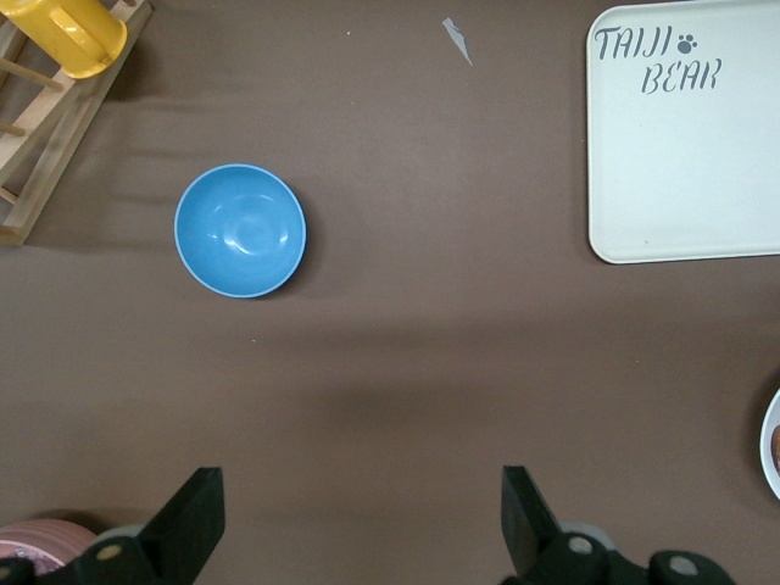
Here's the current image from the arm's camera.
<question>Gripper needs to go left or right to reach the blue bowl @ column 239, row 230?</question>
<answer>Left</answer>
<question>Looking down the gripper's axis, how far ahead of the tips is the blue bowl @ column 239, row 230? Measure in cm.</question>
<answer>Roughly 36.0 cm</answer>
